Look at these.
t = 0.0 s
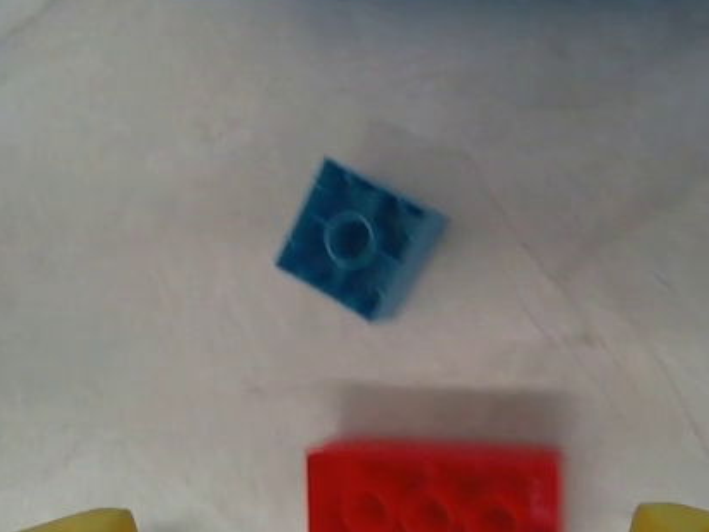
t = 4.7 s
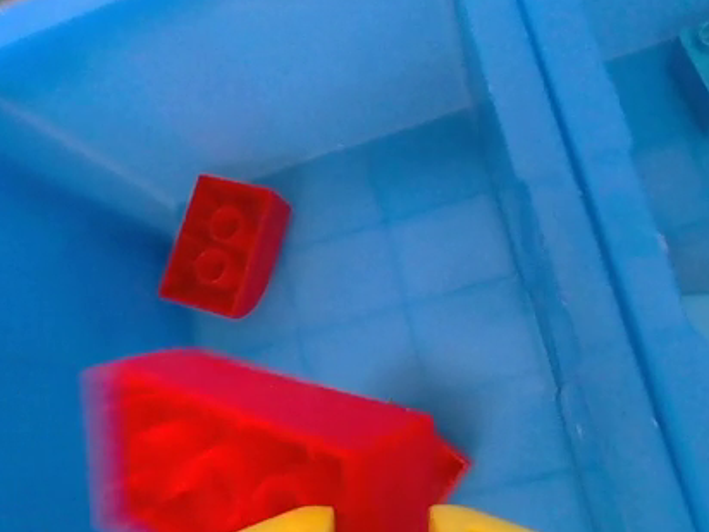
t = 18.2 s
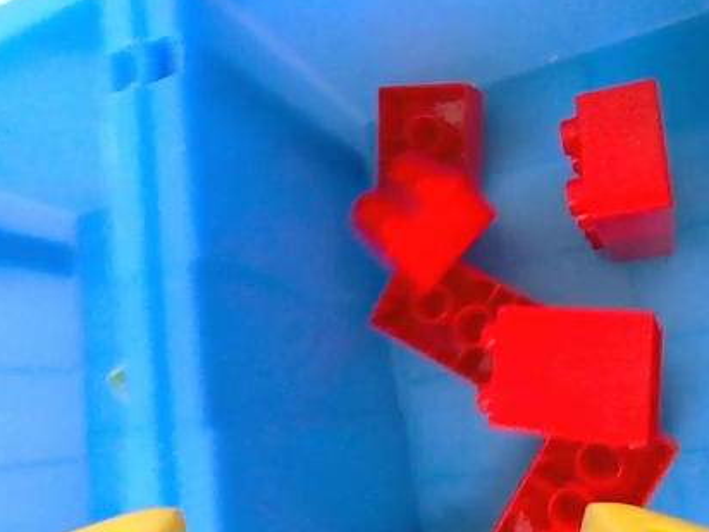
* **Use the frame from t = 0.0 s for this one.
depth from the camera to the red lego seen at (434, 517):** 16.5 centimeters.
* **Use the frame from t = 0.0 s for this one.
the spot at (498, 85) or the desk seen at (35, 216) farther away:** The desk seen at (35, 216).
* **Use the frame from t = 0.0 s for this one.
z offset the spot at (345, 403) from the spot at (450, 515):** 3.2 centimeters.
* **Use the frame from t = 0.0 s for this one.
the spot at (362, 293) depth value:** 17.3 centimeters.
